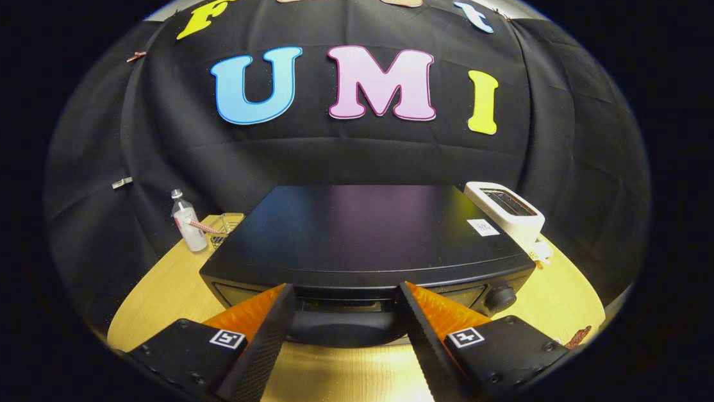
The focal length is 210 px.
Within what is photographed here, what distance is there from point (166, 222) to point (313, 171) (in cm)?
69.3

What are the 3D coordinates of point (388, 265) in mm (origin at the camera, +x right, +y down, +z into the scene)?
(26, 59, 162)

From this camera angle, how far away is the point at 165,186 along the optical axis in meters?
0.561

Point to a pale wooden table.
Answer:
[325, 376]

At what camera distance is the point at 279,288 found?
12.8 cm

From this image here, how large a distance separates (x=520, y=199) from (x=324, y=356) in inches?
19.26

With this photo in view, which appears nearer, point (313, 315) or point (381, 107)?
point (313, 315)

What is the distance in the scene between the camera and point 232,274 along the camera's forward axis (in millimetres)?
143

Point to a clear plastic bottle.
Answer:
(186, 215)

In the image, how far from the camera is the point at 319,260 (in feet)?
0.545

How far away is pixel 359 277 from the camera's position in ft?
0.487

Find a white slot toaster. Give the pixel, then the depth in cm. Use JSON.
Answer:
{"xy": [505, 206], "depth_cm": 33.4}

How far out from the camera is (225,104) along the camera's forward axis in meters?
0.534

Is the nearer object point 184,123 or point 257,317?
point 257,317

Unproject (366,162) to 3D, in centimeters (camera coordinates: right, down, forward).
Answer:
(3.4, -14.8, 69.3)

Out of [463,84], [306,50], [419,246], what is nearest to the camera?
[419,246]

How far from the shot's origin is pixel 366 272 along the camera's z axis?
0.504 ft

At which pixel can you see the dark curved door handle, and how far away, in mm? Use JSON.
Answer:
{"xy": [340, 327], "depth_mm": 114}

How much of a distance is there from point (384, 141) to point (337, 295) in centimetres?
62.2

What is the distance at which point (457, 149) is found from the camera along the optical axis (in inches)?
27.75

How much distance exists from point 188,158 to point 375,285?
784mm
